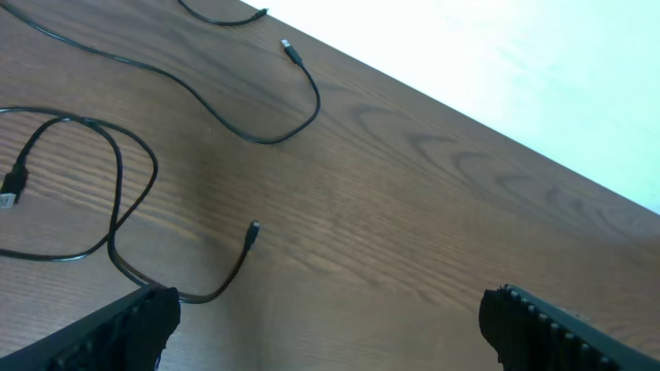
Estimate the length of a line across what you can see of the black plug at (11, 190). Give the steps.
True span ≈ 4.3 cm
Edge pixels: (5, 207), (21, 164)
Span in pixels = √((21 - 5)² + (207 - 164)²) = 46 px
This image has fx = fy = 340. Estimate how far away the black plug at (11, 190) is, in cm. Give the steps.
Distance from the camera = focal length · true span / span in pixels = 340 · 4.3 / 46 = 31.8 cm
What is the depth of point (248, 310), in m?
0.38
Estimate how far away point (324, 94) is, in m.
0.51
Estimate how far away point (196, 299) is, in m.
0.36
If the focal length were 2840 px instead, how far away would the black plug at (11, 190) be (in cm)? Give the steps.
Distance from the camera = focal length · true span / span in pixels = 2840 · 4.3 / 46 = 265.5 cm
